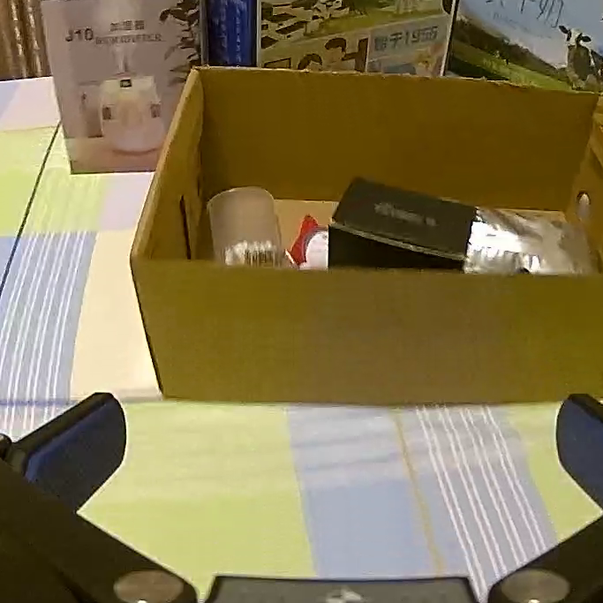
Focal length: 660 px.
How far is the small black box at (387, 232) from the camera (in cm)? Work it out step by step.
Actual size: about 7.6 cm
Edges: (332, 219), (466, 251)
Size in the image = sqrt((466 - 332)^2 + (251 - 219)^2) = 138 px
Depth = focal length * actual size / size in the image = 660 * 7.6 / 138 = 36.3 cm
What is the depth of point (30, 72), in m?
1.52
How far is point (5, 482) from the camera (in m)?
0.08
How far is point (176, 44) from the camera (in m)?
0.51
